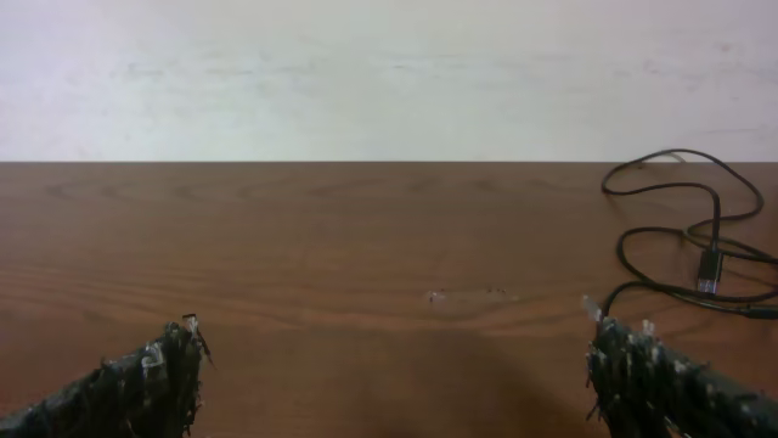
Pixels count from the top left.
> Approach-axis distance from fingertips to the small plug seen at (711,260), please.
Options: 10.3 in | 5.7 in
10.3 in
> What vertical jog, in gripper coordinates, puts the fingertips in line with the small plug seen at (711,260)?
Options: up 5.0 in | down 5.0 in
down 5.0 in
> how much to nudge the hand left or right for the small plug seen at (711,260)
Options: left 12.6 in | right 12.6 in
right 12.6 in
